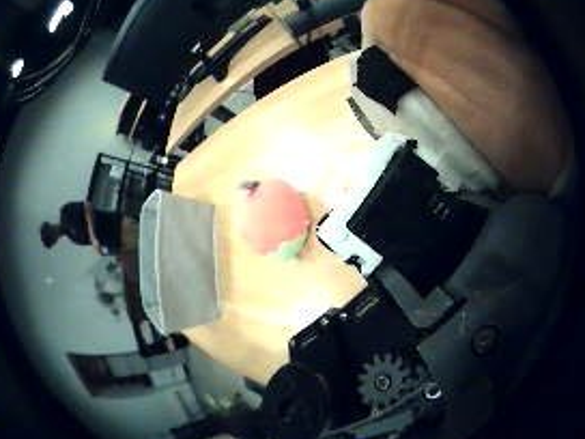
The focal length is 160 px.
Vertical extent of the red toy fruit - 0.093 m
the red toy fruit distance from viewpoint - 0.222 m
